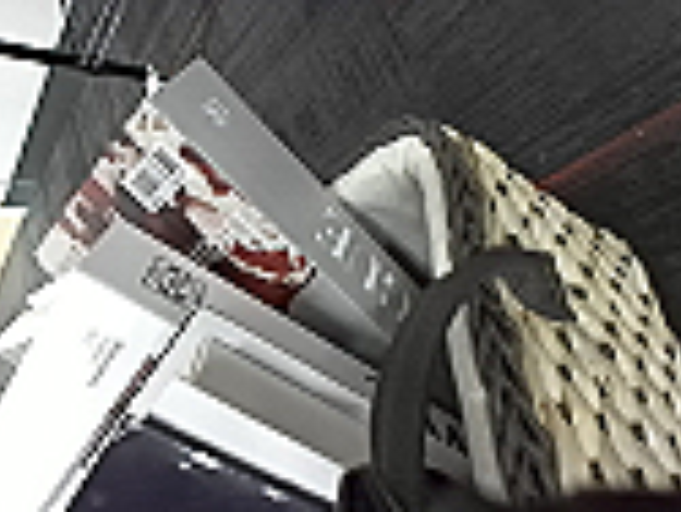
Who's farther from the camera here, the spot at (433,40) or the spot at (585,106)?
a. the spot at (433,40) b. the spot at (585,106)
a
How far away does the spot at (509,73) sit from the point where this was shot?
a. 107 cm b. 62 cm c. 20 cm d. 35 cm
d
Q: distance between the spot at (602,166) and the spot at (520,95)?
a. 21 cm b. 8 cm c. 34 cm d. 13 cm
b
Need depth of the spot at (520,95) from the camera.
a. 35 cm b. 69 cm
a
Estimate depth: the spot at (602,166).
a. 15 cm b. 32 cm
b
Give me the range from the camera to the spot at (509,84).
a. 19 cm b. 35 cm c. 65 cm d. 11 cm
b
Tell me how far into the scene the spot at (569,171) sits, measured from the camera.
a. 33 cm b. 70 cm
a
